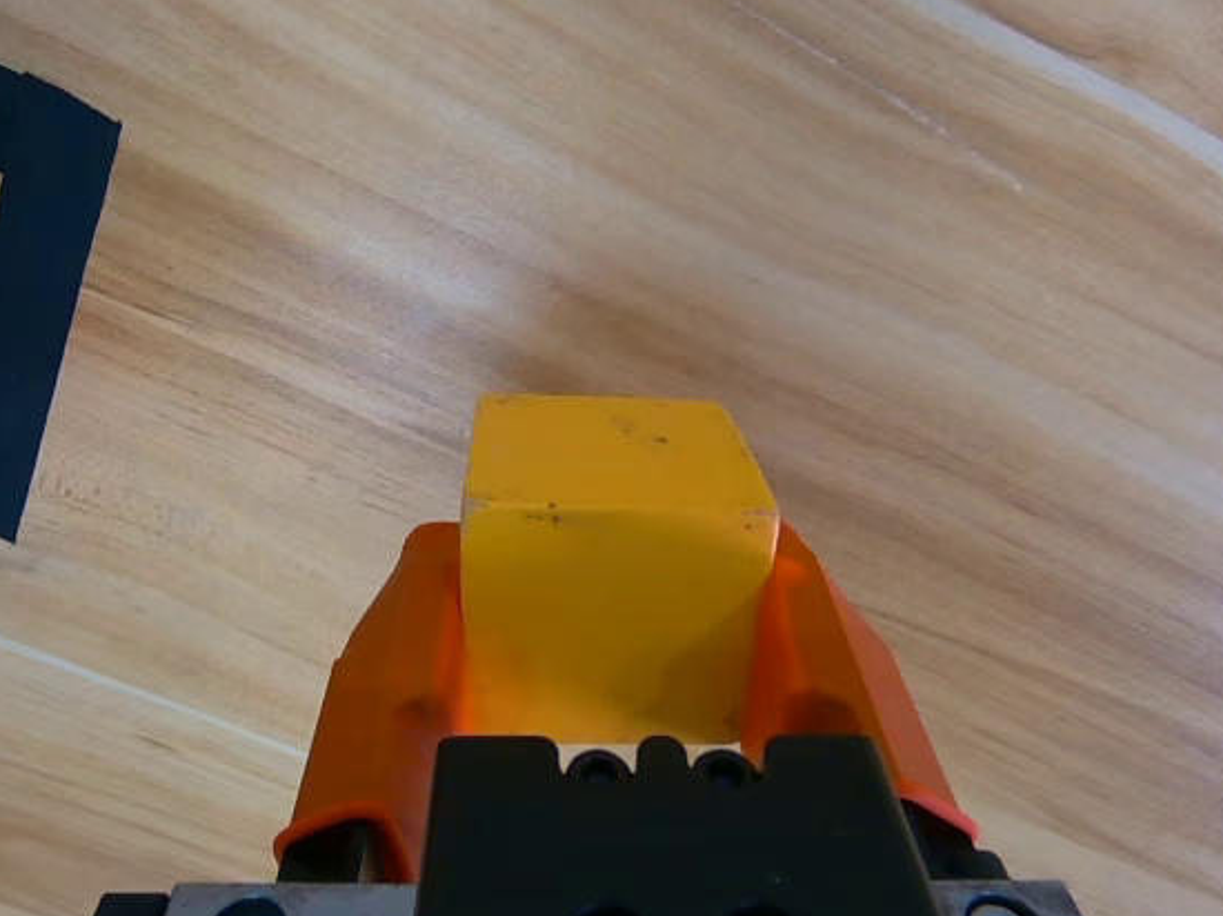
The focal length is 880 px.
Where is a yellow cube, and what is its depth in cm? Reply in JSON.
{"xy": [619, 514], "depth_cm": 11.4}
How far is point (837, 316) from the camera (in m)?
0.183
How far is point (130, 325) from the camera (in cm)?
18.6
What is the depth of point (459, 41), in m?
0.164
